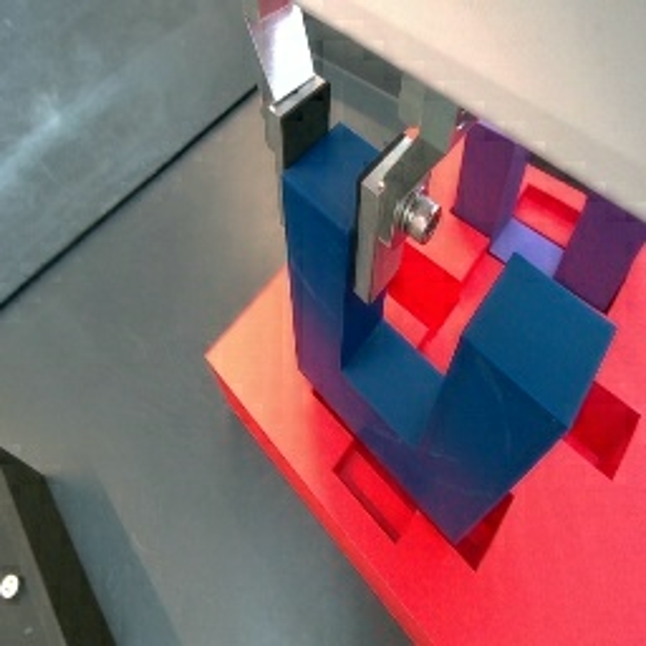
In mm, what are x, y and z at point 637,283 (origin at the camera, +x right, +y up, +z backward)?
(187, 17, -227)

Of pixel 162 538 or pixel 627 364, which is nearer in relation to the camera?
pixel 627 364

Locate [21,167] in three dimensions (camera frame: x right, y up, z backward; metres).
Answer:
(-0.272, 0.107, -0.360)

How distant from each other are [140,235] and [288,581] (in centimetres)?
27.4

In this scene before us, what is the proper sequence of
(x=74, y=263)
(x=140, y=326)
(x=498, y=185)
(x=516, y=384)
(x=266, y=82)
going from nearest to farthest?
1. (x=516, y=384)
2. (x=266, y=82)
3. (x=498, y=185)
4. (x=140, y=326)
5. (x=74, y=263)

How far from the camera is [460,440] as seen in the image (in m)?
0.131

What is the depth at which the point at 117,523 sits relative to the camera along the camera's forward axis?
0.844 ft

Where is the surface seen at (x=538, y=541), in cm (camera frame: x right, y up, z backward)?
(10.1, -7.4, -17.6)

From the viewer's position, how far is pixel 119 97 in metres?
0.394

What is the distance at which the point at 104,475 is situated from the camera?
273 millimetres

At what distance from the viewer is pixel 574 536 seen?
175 millimetres

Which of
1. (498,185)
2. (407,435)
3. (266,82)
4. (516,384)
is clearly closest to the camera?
(516,384)

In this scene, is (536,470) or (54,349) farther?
(54,349)

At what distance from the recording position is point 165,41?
0.413 m

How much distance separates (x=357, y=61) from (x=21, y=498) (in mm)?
427

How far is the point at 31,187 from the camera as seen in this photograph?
0.362 m

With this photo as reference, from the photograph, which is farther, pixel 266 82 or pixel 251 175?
pixel 251 175

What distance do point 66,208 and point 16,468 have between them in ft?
0.664

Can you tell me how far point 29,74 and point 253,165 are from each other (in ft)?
0.703

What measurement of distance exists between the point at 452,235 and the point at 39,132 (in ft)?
1.237

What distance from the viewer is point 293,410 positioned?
21.9cm

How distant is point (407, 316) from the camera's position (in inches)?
9.34

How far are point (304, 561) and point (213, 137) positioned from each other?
1.114 ft
